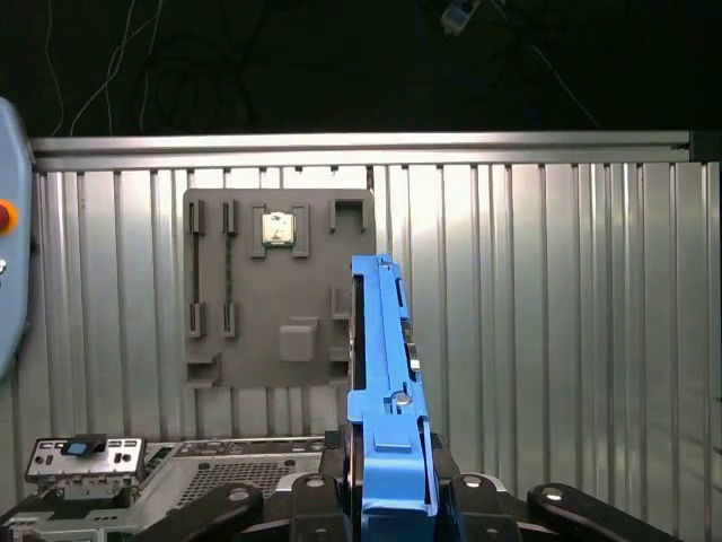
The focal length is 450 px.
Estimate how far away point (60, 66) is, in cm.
130.2
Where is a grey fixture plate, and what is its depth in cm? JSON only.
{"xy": [275, 287], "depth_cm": 49.2}
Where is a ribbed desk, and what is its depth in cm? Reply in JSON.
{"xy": [564, 339], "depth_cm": 52.0}
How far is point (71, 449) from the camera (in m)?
0.354
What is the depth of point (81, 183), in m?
0.490
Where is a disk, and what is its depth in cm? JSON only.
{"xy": [381, 373], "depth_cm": 15.3}
